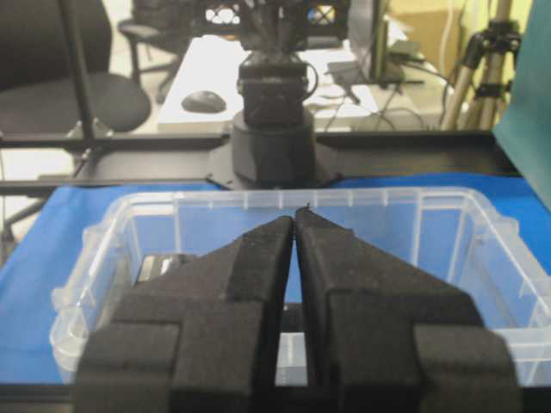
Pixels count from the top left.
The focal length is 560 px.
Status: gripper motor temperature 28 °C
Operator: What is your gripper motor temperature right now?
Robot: My gripper motor temperature is 28 °C.
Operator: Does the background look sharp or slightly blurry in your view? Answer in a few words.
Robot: Slightly blurry
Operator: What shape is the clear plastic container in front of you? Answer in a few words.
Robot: Rectangular with rounded corners
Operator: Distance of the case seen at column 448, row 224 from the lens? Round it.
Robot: 50 cm.
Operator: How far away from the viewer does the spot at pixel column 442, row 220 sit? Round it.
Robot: 50 cm.
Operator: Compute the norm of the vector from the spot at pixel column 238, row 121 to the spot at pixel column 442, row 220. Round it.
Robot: 35 cm.
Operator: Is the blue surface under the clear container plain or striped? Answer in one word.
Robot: Plain
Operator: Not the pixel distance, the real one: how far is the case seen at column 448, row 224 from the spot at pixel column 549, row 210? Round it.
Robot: 29 cm.
